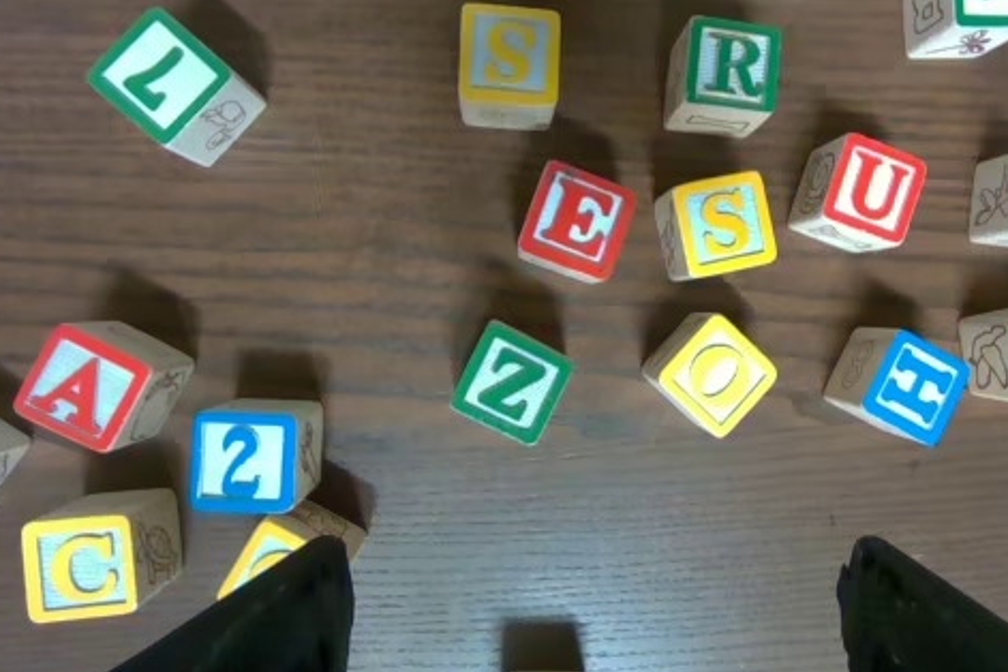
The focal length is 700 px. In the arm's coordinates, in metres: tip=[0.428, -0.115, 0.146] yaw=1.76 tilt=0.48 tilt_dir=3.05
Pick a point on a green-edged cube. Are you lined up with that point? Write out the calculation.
Green-edged cube: at (516, 373)
Going straight down, the gripper lands at: (532, 441)
Offset right in the image ≈ -0.004 m
Offset up in the image ≈ 0.021 m
Image right, in the arm's axes = (cos(yaw), sin(yaw)) = (cos(1.76), sin(1.76)) = (-0.188, 0.982)
Image up, in the arm's axes = (-sin(yaw), cos(yaw)) = (-0.982, -0.188)
Move = offset right × image right + offset up × image up = -0.004 × (-0.188, 0.982) + 0.021 × (-0.982, -0.188) = (-0.020, -0.008) m
Goal = tip + move = (0.428, -0.115) + (-0.020, -0.008) = (0.408, -0.123) m
Distance to move = √((-0.020)² + (-0.008)²) = 0.022 m
Lined up (within 0.02 m)? 0.022 ≥ 0.02, so no
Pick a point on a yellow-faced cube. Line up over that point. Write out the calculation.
Yellow-faced cube: at (711, 373)
Going straight down, the gripper lands at: (532, 441)
Offset right in the image ≈ 0.057 m
Offset up in the image ≈ 0.022 m
Image right, in the arm's axes = (cos(yaw), sin(yaw)) = (cos(1.76), sin(1.76)) = (-0.188, 0.982)
Image up, in the arm's axes = (-sin(yaw), cos(yaw)) = (-0.982, -0.188)
Move = offset right × image right + offset up × image up = 0.057 × (-0.188, 0.982) + 0.022 × (-0.982, -0.188) = (-0.032, 0.052) m
Goal = tip + move = (0.428, -0.115) + (-0.032, 0.052) = (0.396, -0.063) m
Distance to move = √((-0.032)² + 0.052²) = 0.061 m
Lined up before moving (within 0.02 m)? 0.061 ≥ 0.02, so no
